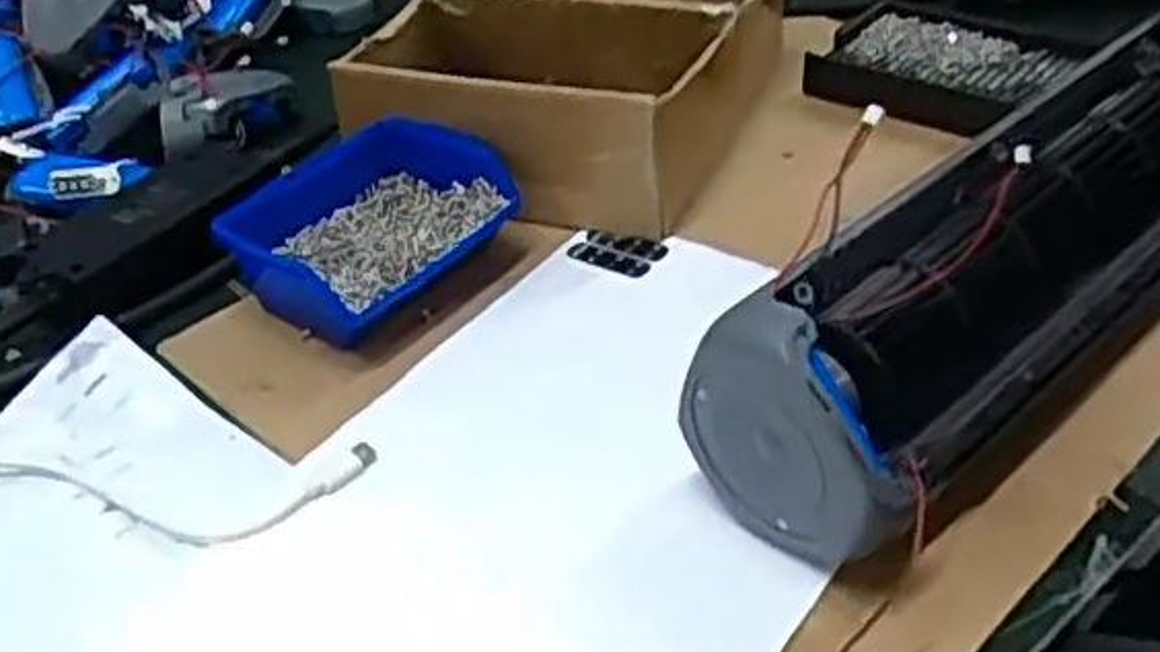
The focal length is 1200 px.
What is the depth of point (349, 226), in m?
0.507
